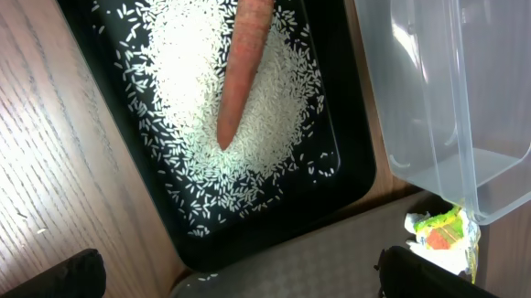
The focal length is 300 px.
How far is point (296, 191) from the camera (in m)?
0.294
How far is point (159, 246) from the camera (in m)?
0.269
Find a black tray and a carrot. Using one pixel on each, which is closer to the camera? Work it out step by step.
Black tray: pixel (304, 212), depth ≈ 28.8 cm
Carrot: pixel (253, 20), depth ≈ 21.5 cm
Comparison: 21.5 < 28.8
Closer to the camera: carrot
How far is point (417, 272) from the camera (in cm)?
7.6
